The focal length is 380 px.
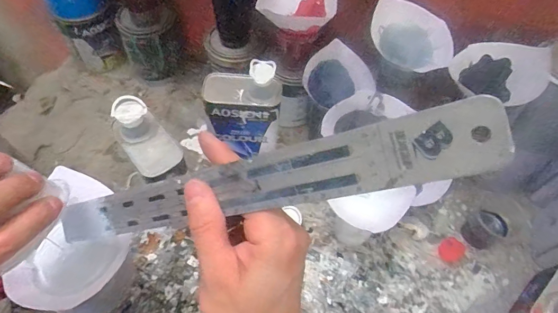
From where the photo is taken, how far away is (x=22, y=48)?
1106mm

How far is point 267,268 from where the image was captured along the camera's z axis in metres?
0.214

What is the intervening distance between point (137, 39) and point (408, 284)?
643 millimetres

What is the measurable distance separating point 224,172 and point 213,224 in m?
0.032

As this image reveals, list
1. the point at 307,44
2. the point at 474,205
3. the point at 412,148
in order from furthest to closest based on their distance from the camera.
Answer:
the point at 474,205, the point at 307,44, the point at 412,148

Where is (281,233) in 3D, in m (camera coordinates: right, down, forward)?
(0.002, 0.044, 0.218)

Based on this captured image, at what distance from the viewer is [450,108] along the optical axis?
0.162 metres

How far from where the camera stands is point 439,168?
0.167 meters

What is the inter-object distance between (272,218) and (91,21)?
2.194ft

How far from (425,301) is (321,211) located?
0.213 m

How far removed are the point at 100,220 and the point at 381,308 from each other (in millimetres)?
439

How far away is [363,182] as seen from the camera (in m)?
0.186

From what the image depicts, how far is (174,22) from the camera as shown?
28.12 inches

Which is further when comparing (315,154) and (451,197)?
(451,197)

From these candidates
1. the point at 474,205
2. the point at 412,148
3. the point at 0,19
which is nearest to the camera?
the point at 412,148

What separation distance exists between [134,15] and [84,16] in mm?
90

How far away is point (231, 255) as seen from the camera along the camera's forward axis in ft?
0.740

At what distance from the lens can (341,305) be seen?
22.53 inches

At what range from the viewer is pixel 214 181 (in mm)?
237

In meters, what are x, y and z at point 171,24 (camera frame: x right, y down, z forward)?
(-0.202, -0.249, 0.716)

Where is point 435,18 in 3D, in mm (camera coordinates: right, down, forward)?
(233, -205, 565)

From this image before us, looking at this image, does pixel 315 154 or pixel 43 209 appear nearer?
pixel 315 154

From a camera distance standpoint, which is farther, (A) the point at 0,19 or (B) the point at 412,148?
(A) the point at 0,19
